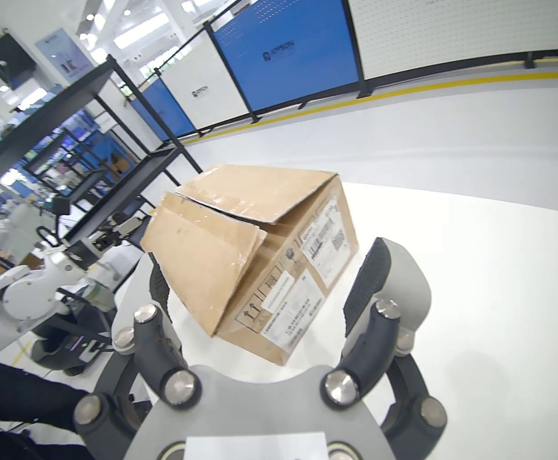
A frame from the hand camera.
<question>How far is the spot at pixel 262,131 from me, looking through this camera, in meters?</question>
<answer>2.648 meters or so.</answer>
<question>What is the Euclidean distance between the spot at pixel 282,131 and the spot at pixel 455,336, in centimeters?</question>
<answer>That's roughly 247.0 centimeters.</answer>
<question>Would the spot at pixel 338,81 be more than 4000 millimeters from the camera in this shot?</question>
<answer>no</answer>
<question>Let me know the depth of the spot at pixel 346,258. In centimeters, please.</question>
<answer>Roughly 35.7 centimeters from the viewpoint.</answer>
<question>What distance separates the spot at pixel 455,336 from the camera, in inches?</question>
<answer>Depth: 9.7 inches.</answer>
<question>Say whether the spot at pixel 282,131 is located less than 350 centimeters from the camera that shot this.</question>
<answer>yes</answer>
